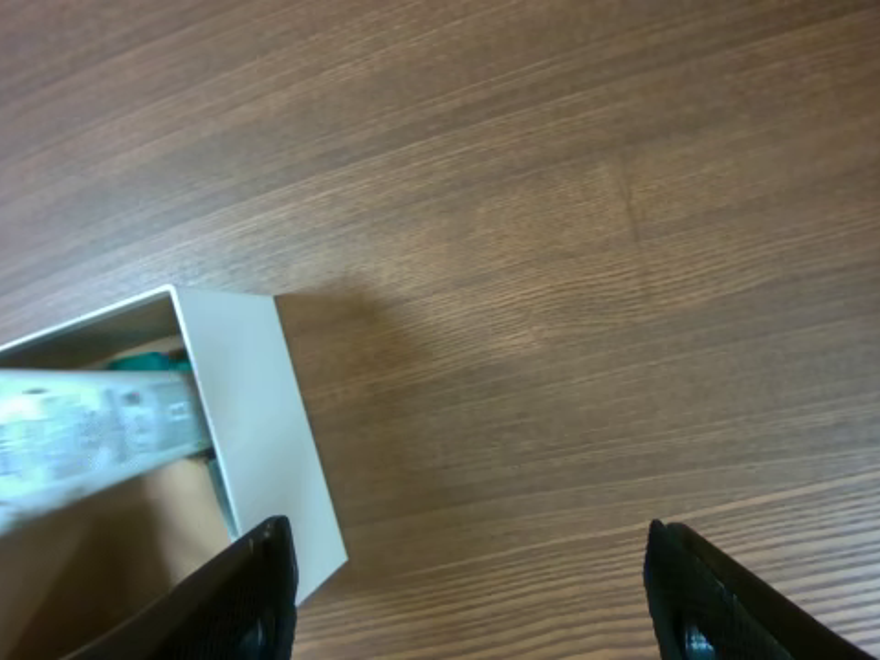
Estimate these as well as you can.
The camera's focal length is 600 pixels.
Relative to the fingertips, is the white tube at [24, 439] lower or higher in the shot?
The white tube at [24, 439] is higher in the shot.
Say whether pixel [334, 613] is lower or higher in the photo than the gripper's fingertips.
Pixel [334, 613] is lower in the photo.
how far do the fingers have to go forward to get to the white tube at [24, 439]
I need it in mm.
I'd say 123 mm.
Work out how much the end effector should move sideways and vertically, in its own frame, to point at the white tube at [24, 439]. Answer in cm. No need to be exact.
Move the gripper 19 cm left and 7 cm down.
